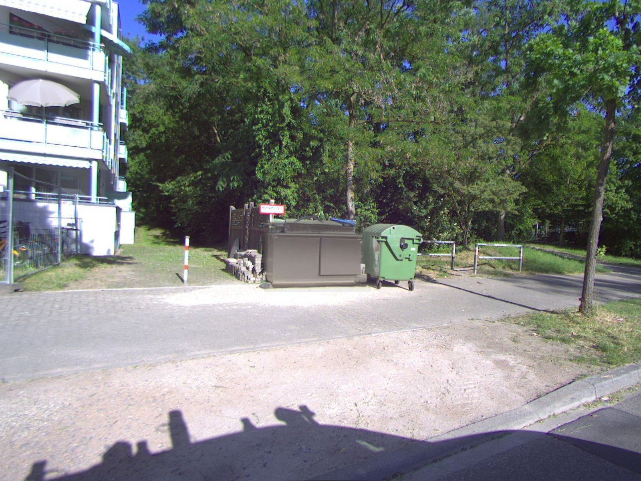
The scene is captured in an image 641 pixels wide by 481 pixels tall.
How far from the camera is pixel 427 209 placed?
21233mm

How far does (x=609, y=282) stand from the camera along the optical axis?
1218 cm

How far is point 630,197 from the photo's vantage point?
24398 millimetres

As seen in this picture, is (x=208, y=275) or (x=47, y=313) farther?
(x=208, y=275)

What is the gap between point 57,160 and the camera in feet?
48.0

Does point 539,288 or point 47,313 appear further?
point 539,288

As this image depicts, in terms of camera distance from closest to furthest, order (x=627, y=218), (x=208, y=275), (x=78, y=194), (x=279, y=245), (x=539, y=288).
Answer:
(x=279, y=245), (x=208, y=275), (x=539, y=288), (x=78, y=194), (x=627, y=218)

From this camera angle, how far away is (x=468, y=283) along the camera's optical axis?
10106 millimetres

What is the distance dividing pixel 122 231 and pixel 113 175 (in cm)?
970

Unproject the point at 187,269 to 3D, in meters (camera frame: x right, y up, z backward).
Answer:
(-3.35, -0.72, -10.04)

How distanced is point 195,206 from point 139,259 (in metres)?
7.50

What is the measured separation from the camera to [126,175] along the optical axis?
37526mm

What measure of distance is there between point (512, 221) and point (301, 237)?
1880cm

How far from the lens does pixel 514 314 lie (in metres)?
6.89

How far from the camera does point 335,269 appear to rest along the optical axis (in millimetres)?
9507

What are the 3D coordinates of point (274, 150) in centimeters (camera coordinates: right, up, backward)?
(-147, 277, -1274)

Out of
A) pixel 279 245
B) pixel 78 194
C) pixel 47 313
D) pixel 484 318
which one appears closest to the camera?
pixel 47 313

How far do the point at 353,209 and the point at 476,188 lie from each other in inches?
190

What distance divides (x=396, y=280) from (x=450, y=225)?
1263 cm

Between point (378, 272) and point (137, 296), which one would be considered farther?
point (378, 272)

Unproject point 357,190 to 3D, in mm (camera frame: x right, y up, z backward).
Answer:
(1500, 1954, -16056)

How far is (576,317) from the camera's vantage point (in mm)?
6672

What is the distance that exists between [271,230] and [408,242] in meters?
3.81
